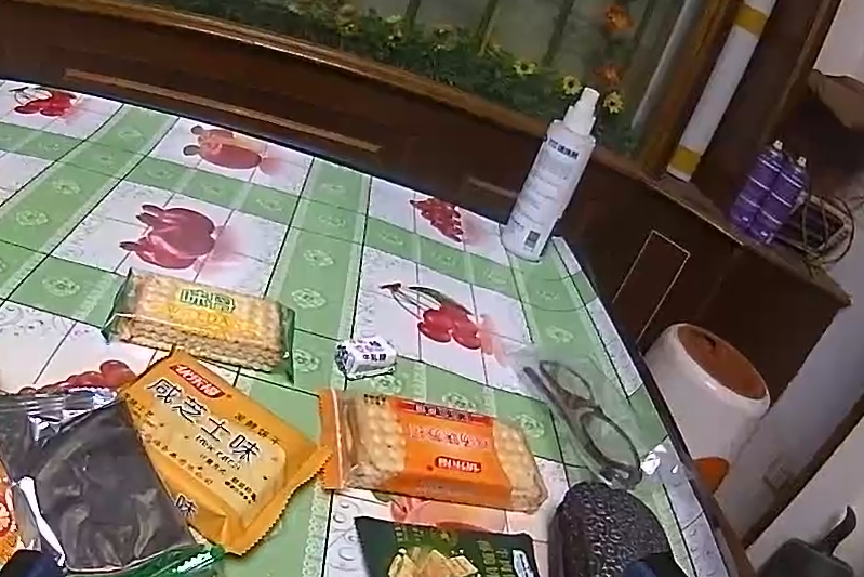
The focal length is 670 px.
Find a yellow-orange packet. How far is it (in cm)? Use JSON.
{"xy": [222, 451], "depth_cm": 28.7}
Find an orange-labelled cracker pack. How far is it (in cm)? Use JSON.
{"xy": [384, 442], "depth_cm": 32.4}
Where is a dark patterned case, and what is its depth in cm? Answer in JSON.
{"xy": [600, 529], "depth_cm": 28.9}
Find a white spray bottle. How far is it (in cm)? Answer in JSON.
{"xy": [565, 154], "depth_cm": 55.4}
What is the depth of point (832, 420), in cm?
125.1
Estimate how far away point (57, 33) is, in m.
1.139
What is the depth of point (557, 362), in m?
0.440
